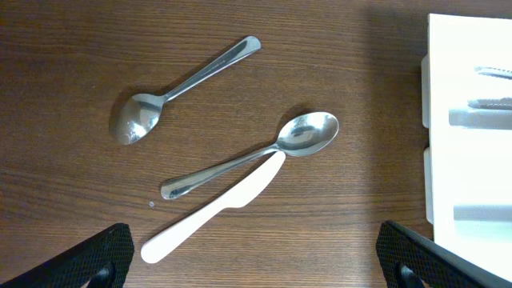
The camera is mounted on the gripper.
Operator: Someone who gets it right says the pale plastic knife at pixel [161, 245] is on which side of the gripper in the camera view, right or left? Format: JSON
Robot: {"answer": "left"}
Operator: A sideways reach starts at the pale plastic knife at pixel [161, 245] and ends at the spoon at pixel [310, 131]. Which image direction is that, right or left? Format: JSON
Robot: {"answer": "right"}
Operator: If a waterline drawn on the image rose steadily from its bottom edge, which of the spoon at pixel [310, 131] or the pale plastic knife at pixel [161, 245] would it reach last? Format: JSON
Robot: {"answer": "the spoon"}
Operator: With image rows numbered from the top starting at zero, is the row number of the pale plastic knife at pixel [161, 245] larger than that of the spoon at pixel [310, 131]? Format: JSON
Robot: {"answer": "yes"}
